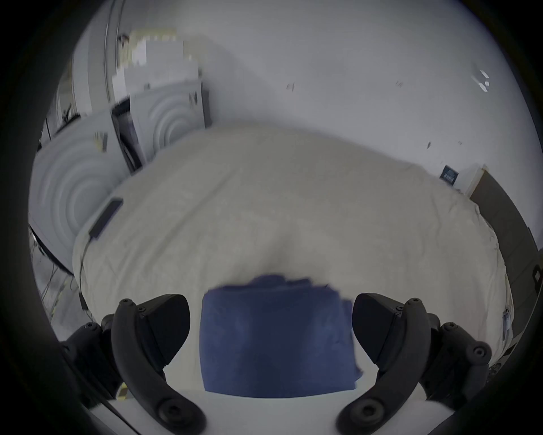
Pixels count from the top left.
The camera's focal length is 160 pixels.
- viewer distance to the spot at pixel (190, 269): 26.6 centimetres
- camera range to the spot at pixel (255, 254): 29.6 centimetres
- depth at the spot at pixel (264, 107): 91.3 centimetres
